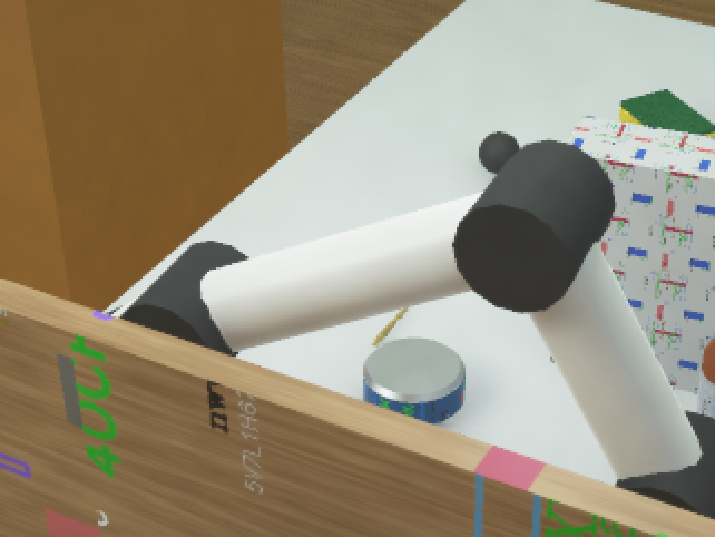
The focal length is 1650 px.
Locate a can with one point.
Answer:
(415, 379)

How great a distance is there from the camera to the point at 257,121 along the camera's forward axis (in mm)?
2739

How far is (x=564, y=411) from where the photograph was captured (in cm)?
136.7

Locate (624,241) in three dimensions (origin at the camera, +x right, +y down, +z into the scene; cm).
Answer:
(21.5, -2.2, 132.5)

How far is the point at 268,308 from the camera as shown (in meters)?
1.030

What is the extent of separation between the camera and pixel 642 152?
1.296m

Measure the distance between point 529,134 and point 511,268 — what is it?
0.817 m

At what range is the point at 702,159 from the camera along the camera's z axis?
128.6 cm

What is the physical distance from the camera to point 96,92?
2.329 meters

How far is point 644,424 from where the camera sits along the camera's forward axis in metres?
0.985

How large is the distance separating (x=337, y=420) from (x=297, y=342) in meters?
0.720

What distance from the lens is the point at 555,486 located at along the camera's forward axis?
2.285 feet

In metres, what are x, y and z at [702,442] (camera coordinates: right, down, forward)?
(0.214, 0.108, 1.018)
